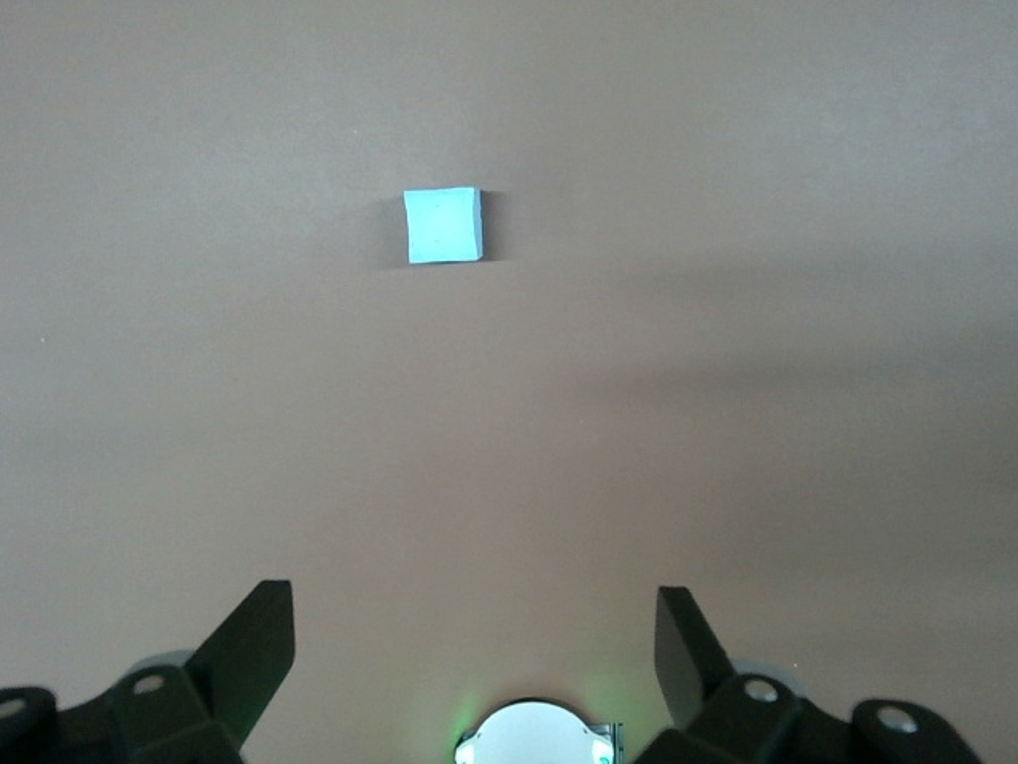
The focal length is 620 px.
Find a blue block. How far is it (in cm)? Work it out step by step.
Position in the image: (442, 215)
Edge pixels: (407, 227), (480, 224)
Apparent size = √((480 − 407)² + (227 − 224)²) = 73 px
Actual size ≈ 6.2 cm
Depth = focal length × actual size ÷ apparent size = 620 × 6.2 ÷ 73 = 52.7 cm
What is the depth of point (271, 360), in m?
0.614
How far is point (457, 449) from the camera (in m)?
0.635
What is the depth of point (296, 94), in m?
0.548
